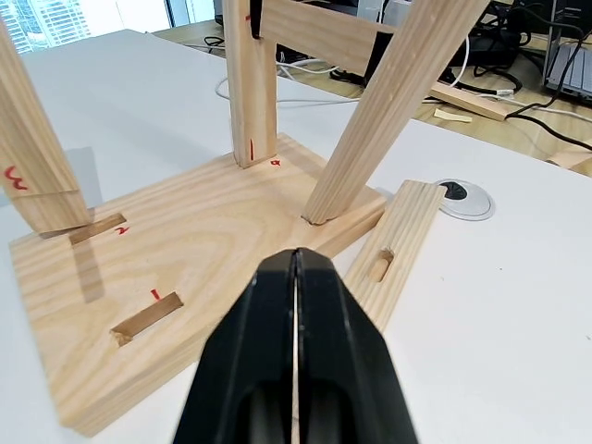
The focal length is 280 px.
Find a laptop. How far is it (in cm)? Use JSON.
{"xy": [578, 79], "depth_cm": 47.0}
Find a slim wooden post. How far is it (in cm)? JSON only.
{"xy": [432, 32], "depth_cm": 11.9}
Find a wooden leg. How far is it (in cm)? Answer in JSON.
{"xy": [250, 55], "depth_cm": 19.6}
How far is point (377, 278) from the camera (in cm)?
18.1
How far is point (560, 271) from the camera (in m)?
0.211
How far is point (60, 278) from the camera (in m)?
0.170
